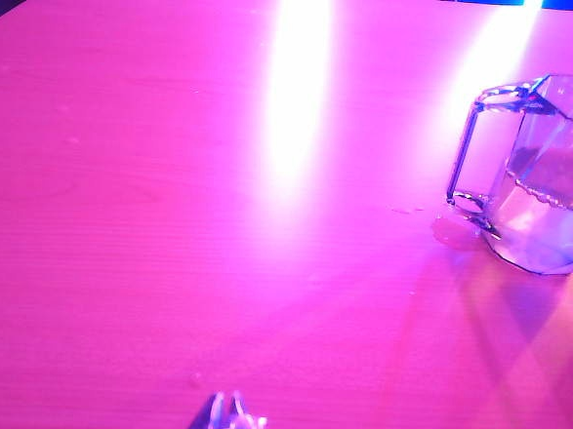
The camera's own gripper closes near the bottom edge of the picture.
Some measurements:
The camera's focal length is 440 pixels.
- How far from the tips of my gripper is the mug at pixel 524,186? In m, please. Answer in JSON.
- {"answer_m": 0.236}
